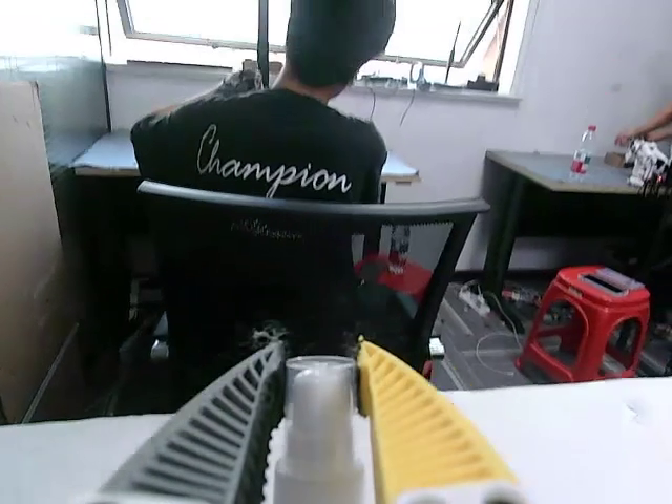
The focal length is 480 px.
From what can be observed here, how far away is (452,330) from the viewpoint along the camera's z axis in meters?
1.967

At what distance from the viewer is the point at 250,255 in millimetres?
647

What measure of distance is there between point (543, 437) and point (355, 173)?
1.502ft

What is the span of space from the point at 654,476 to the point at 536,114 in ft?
6.297

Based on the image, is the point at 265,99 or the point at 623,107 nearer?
the point at 265,99

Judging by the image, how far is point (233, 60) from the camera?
1841 millimetres

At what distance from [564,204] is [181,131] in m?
1.887

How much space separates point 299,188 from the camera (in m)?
0.757

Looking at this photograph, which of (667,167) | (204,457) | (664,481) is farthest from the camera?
(667,167)

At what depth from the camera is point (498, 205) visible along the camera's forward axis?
90.52 inches

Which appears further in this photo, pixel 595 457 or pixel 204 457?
pixel 595 457

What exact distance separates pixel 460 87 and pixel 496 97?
160 mm

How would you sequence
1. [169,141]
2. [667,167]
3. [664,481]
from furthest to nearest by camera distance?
[667,167] → [169,141] → [664,481]

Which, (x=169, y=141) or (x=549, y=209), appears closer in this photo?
(x=169, y=141)

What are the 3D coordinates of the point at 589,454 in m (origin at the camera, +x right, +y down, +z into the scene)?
(0.280, 0.219, 0.507)

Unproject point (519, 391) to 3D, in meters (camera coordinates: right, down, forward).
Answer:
(0.233, 0.173, 0.576)

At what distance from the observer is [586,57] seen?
6.711 feet

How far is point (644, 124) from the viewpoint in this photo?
220.6 centimetres

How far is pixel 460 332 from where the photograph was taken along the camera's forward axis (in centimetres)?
196.7

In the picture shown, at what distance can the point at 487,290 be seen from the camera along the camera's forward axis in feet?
7.291

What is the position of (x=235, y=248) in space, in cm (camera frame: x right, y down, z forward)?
(-12.0, 0.2, 64.0)

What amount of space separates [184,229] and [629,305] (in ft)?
4.913

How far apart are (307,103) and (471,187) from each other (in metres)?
1.636
